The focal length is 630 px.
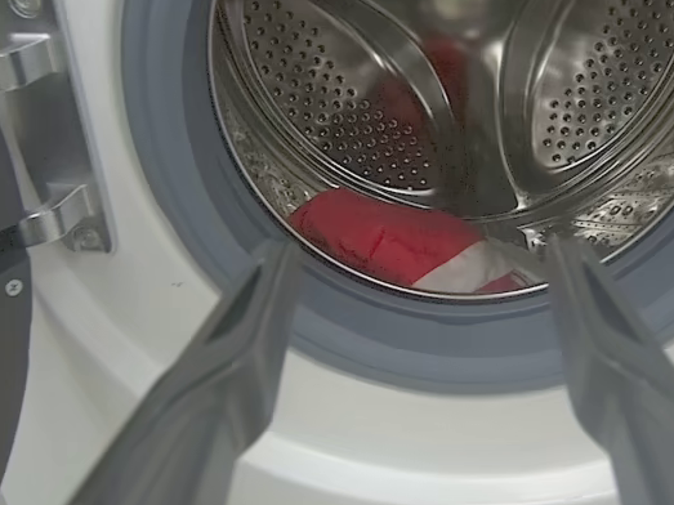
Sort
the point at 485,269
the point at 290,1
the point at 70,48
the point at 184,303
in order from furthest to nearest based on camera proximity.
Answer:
the point at 290,1, the point at 485,269, the point at 184,303, the point at 70,48

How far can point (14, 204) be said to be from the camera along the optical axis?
0.307 metres

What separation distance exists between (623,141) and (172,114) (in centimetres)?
53.2

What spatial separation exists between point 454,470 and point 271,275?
1.182 ft

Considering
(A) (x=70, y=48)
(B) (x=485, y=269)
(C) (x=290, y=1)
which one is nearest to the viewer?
(A) (x=70, y=48)

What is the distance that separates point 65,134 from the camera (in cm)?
33.4

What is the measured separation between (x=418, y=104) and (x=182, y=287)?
1.329 feet

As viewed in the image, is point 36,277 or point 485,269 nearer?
point 36,277

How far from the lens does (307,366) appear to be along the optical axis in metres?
0.400

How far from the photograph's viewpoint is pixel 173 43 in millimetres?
307

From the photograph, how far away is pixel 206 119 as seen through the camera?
0.357m

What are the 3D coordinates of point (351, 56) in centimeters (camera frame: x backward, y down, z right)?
(-68.3, -21.2, 1.4)

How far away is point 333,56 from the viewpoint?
0.688 meters

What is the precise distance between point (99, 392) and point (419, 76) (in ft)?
1.458

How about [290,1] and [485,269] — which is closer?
[485,269]

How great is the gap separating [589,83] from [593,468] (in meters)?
0.427

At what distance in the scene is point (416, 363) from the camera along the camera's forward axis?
386 mm

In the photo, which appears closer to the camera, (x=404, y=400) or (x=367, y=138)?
(x=404, y=400)

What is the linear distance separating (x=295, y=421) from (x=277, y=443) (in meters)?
0.019

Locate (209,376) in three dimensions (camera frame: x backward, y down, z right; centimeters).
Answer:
(-8.7, 1.6, -1.6)

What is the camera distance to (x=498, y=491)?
41.4 cm

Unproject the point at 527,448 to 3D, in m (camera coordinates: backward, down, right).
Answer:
(-0.406, 0.128, 0.123)

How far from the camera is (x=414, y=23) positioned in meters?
0.644
